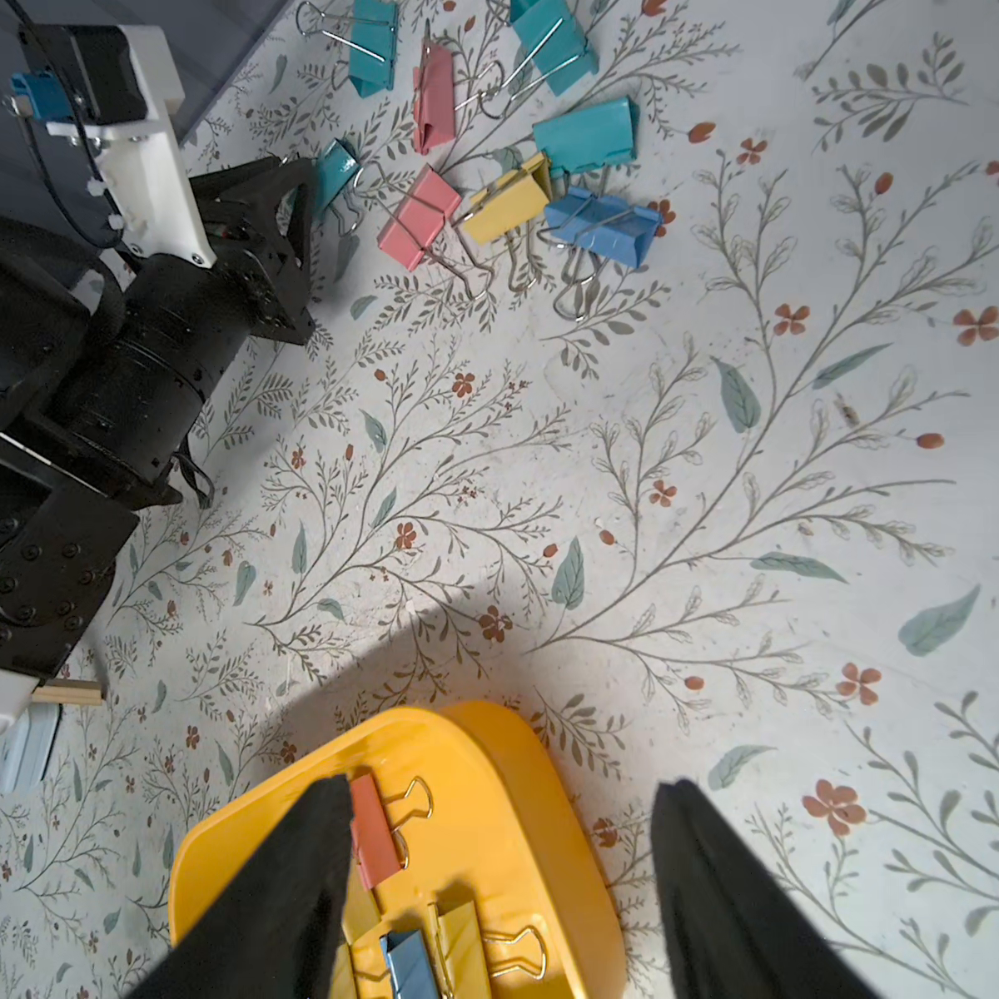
sensor-to-yellow clip @ (511, 202) distance: 29.2 cm
depth order the pink binder clip @ (434, 74) vs the blue clip @ (583, 140) - farther: The pink binder clip
real length of the blue clip @ (583, 140): 4.5 cm
measured depth of the teal clip @ (550, 32): 26.8 cm
